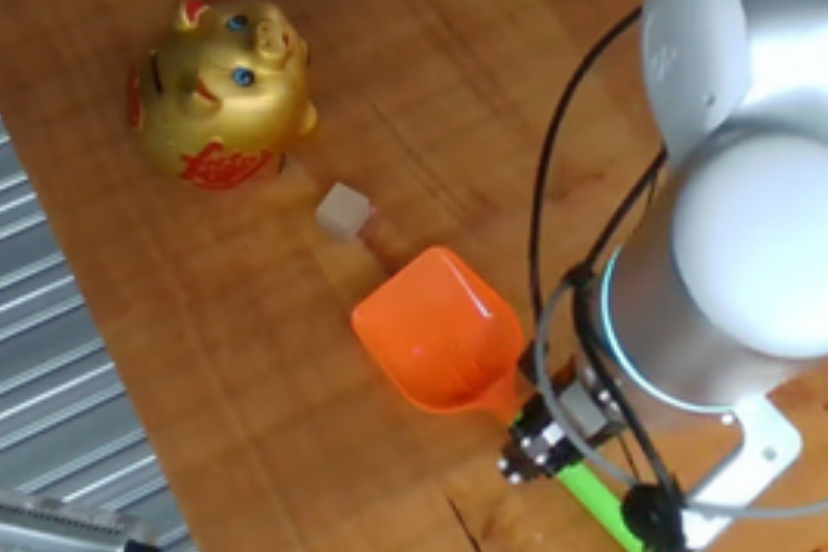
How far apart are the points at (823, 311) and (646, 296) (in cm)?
10.3
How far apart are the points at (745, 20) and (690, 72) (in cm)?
3.3
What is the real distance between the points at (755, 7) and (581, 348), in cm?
20.4
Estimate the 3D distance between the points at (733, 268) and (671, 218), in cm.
5.2
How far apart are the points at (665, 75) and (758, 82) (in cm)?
5.8
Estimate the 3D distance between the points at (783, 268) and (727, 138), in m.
0.056
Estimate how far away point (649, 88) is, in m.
0.668
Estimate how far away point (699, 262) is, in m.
0.554
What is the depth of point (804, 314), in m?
0.533
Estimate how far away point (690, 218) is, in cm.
55.7
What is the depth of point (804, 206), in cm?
53.7
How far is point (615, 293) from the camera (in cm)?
66.0
